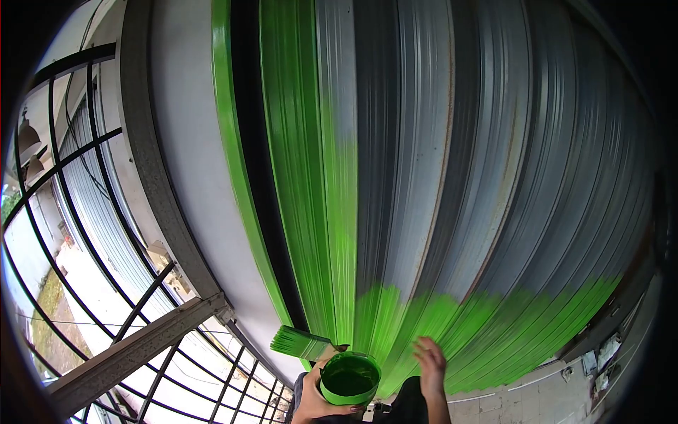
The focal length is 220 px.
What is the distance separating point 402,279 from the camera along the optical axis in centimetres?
54.9

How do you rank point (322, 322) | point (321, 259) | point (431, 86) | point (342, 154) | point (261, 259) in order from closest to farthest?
point (431, 86) < point (342, 154) < point (261, 259) < point (321, 259) < point (322, 322)

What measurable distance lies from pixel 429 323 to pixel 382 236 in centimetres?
42.6

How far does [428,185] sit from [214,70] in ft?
1.460

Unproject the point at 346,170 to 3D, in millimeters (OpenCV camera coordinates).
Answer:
(19, -93, 401)

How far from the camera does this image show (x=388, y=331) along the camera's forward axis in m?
0.705

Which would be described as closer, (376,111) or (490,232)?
(376,111)

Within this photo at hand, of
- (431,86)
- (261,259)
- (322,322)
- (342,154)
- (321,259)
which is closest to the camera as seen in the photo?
(431,86)

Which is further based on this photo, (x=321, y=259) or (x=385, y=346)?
(x=385, y=346)

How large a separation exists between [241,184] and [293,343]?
0.295 m

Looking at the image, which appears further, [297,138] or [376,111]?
[297,138]

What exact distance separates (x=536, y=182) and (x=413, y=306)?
0.483 m

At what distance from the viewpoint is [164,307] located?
1.206 m

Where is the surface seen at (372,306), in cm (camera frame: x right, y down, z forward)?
(12.0, 29.1, 68.1)

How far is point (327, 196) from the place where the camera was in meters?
0.499

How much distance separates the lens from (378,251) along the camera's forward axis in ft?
1.752

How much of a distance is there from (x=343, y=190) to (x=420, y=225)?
0.580 ft

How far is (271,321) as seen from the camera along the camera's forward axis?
2.307 feet

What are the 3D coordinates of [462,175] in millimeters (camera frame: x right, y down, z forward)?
(261, -93, 390)

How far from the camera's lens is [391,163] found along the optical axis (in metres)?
0.420

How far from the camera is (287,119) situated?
0.372 m

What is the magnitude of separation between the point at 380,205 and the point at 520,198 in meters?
0.370

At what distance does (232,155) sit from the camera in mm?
354
